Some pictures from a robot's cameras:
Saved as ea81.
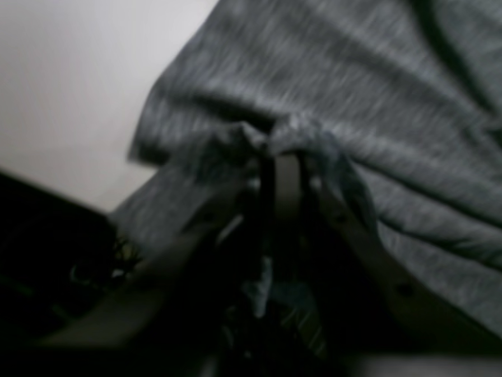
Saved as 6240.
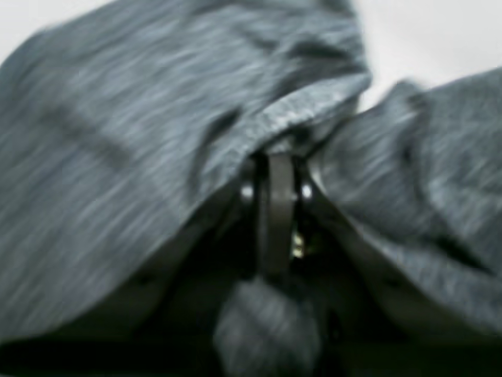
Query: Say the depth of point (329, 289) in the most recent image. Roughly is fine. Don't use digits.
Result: eight centimetres
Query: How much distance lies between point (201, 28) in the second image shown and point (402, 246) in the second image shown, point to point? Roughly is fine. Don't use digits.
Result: fourteen centimetres
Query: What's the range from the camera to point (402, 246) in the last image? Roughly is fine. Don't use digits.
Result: thirteen centimetres
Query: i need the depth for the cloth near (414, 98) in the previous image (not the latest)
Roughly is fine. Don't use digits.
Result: twenty centimetres
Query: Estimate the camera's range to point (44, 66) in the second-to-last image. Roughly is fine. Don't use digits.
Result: fifteen centimetres
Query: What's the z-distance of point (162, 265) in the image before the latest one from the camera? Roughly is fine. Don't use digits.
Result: seven centimetres
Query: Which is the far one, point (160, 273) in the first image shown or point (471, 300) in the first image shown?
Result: point (471, 300) in the first image shown
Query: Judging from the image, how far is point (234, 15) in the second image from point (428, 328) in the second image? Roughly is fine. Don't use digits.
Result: fifteen centimetres
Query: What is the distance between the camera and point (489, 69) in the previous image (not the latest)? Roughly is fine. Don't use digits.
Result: twenty-two centimetres
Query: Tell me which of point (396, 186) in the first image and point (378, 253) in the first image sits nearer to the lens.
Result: point (378, 253) in the first image
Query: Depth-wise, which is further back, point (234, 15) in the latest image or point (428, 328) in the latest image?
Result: point (234, 15) in the latest image
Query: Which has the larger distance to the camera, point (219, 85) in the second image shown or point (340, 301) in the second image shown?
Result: point (219, 85) in the second image shown
